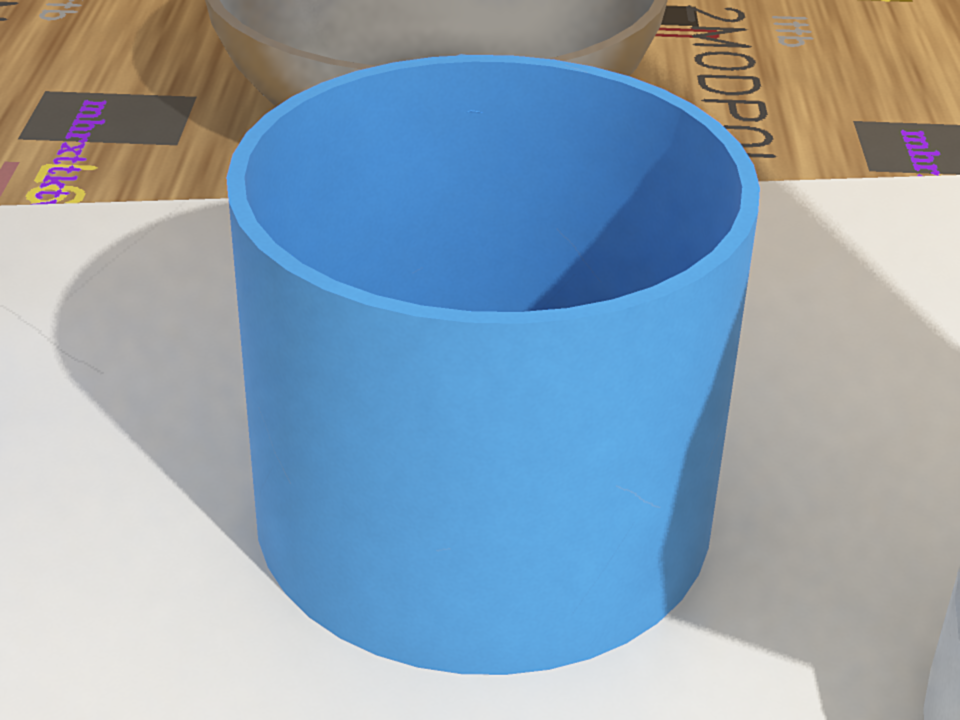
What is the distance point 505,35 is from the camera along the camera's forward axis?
1.556 feet

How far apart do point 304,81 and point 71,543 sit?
139mm

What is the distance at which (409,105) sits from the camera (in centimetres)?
30.6

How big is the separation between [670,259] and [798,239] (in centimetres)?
10.2

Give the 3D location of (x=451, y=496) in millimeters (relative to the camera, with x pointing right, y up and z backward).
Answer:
(-5, -22, -254)

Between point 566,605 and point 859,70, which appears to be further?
point 859,70

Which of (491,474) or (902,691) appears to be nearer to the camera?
(491,474)

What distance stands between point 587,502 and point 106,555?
100mm

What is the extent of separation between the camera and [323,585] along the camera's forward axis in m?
0.280

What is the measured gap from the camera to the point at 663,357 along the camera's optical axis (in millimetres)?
248

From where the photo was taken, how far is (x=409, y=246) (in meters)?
0.325

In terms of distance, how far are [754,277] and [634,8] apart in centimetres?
10.2

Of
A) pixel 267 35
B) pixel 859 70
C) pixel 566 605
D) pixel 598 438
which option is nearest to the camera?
pixel 598 438

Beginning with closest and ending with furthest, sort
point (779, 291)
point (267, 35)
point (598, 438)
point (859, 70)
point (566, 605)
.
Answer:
point (598, 438) < point (566, 605) < point (779, 291) < point (267, 35) < point (859, 70)

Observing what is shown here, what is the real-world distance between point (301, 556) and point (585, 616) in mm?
52

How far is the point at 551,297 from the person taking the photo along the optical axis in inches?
13.14

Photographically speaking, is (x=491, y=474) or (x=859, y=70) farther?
(x=859, y=70)

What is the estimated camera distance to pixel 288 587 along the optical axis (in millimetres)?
291

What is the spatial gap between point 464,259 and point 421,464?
88mm

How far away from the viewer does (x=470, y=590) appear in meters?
0.266

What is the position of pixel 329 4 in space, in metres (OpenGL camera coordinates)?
(-0.045, 0.107, -0.471)

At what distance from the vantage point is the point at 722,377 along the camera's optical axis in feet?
0.882

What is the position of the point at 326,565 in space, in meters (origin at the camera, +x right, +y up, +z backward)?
(-0.027, -0.036, -0.276)
